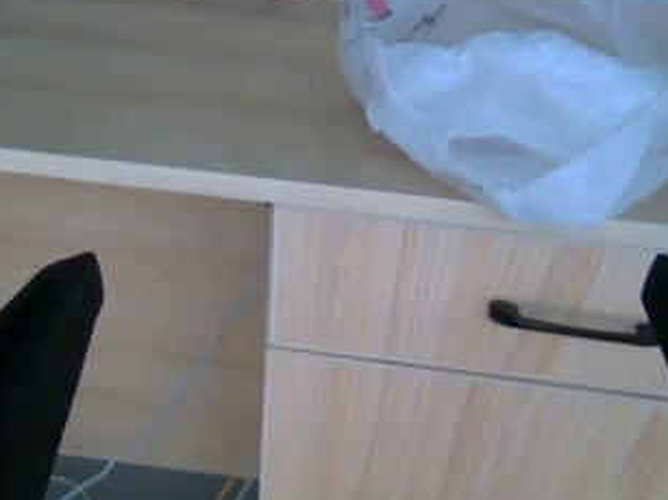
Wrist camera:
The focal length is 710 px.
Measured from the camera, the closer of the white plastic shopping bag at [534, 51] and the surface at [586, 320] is the white plastic shopping bag at [534, 51].
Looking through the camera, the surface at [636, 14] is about 60.0 cm away.
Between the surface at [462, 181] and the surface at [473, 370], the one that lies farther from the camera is the surface at [473, 370].
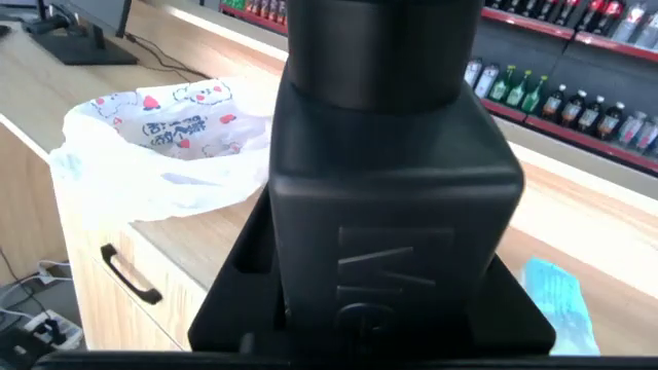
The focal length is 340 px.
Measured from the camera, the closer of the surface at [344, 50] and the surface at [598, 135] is the surface at [344, 50].
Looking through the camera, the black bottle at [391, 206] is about 5.1 cm away.
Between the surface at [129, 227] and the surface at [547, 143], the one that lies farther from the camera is the surface at [547, 143].
